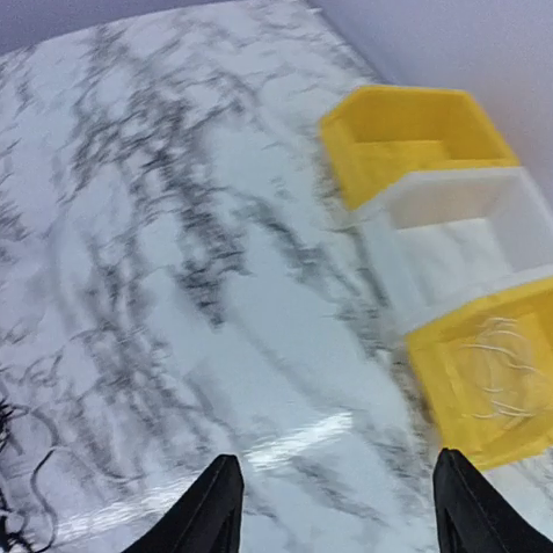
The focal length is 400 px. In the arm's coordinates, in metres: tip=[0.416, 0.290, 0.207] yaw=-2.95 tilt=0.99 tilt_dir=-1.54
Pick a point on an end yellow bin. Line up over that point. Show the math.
End yellow bin: at (387, 132)
Going straight down, the gripper lands at: (272, 476)
Offset right in the image: about 0.104 m
Offset up in the image: about 0.349 m
Image right, in the arm's axes = (cos(yaw), sin(yaw)) = (cos(-2.95), sin(-2.95)) = (-0.982, -0.190)
Image up, in the arm's axes = (-sin(yaw), cos(yaw)) = (0.190, -0.982)
Move = offset right * image right + offset up * image up = 0.104 * (-0.982, -0.190) + 0.349 * (0.190, -0.982) = (-0.036, -0.362) m
Goal = tip + move = (0.416, 0.290) + (-0.036, -0.362) = (0.380, -0.072) m
Length of the move = sqrt((-0.036)^2 + (-0.362)^2) = 0.364 m
Lined up to begin with (within 0.02 m)? 0.364 >= 0.02, so no
